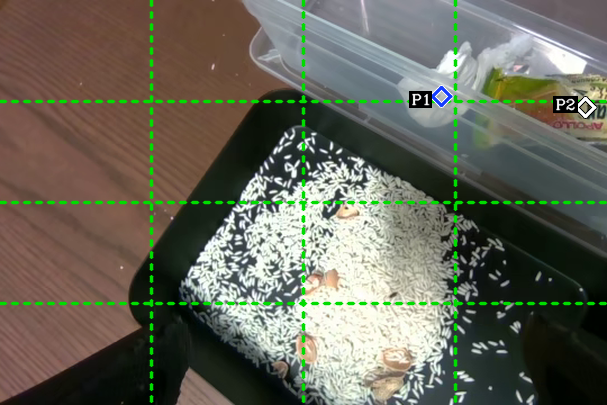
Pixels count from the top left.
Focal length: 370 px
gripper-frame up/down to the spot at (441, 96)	Up 3.9 centimeters
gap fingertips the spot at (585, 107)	24.5 centimeters
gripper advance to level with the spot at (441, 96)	12.4 centimeters
